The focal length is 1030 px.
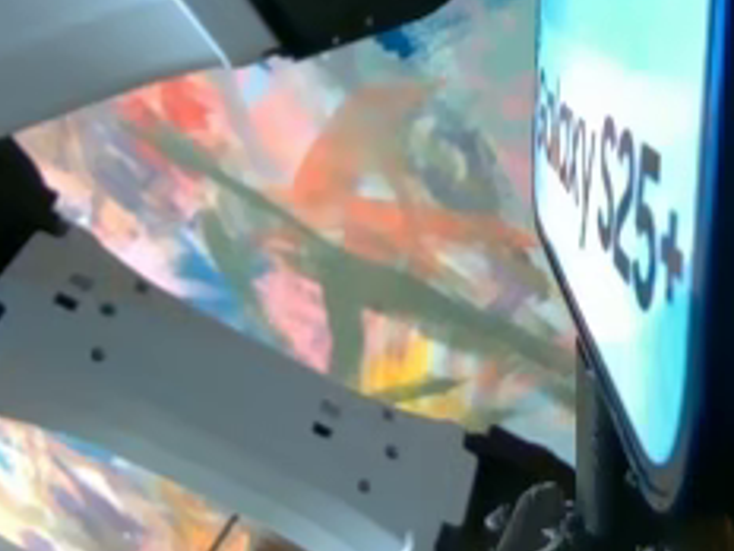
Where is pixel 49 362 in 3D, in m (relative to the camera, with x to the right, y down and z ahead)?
(-0.107, 0.029, 0.391)

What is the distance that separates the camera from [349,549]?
413 mm

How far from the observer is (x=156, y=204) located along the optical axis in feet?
4.098

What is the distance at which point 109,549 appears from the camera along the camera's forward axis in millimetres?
1786

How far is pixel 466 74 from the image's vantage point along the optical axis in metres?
0.998

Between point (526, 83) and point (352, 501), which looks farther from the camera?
point (526, 83)

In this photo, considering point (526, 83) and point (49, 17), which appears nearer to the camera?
point (49, 17)

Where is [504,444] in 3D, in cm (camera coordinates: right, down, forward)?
(5.9, 7.0, 43.4)

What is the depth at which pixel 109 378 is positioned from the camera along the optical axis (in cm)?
39.6

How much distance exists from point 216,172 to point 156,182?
0.253 feet

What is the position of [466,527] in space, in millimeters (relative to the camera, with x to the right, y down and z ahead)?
(41, 98, 414)

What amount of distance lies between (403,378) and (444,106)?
1.368 feet

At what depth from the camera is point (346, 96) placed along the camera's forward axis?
1.061 m

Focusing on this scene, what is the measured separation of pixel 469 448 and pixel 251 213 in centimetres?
81.5

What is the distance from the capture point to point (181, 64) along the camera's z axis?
267 mm

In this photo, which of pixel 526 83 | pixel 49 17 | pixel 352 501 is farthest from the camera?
pixel 526 83

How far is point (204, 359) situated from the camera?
16.14 inches

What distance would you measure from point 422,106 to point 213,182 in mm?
277

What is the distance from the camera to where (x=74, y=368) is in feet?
1.290

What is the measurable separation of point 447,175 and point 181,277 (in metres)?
0.395

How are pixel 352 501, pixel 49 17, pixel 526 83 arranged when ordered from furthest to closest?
1. pixel 526 83
2. pixel 352 501
3. pixel 49 17

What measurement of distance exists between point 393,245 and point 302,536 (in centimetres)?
78.0
